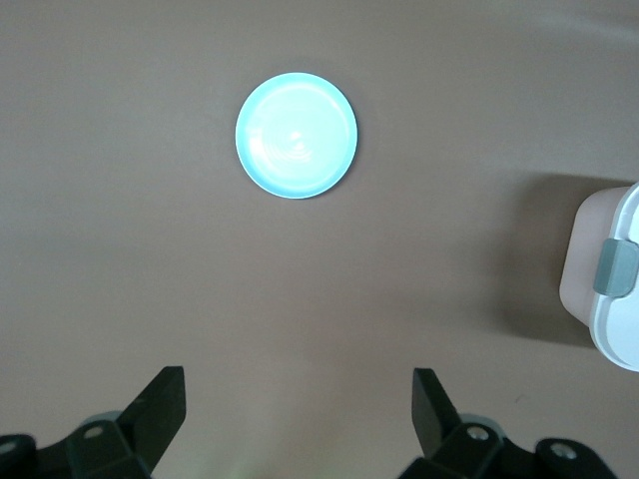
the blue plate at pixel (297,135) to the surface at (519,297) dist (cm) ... 42.7
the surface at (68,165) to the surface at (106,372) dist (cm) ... 36.7
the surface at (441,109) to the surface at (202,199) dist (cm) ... 39.7
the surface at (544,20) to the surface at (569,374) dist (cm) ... 53.4
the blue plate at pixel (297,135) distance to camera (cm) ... 59.3
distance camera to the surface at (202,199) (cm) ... 62.7
